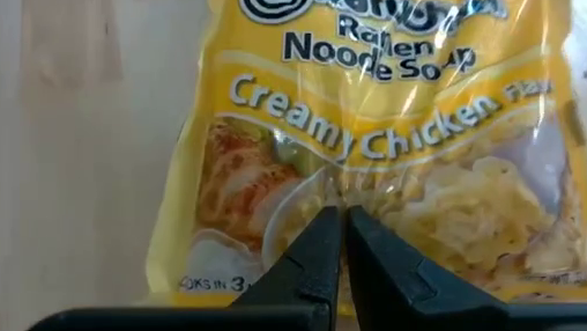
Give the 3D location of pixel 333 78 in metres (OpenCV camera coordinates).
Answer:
(0.012, -0.027, 0.116)

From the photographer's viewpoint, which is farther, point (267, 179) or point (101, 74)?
point (101, 74)

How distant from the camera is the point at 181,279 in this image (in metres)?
0.101

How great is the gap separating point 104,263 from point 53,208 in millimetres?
24

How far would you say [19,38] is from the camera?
139mm

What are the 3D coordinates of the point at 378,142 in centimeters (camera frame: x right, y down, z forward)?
(2.5, -0.7, 11.1)

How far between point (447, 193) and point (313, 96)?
0.157 feet

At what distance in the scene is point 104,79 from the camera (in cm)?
13.2

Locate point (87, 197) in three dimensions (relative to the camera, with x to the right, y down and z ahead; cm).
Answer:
(-6.1, 1.0, 11.5)

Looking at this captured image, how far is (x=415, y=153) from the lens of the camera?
11.0 centimetres

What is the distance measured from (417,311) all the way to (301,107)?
71 millimetres

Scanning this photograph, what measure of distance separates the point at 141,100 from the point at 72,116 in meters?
0.022

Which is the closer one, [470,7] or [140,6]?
[470,7]

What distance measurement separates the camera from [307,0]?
122 millimetres

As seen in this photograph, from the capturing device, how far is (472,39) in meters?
0.119

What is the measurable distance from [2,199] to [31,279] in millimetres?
27

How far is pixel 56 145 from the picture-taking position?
12.2 centimetres

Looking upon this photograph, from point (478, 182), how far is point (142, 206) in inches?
3.87

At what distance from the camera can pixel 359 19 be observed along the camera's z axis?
12.2cm

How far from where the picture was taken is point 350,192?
0.352 feet
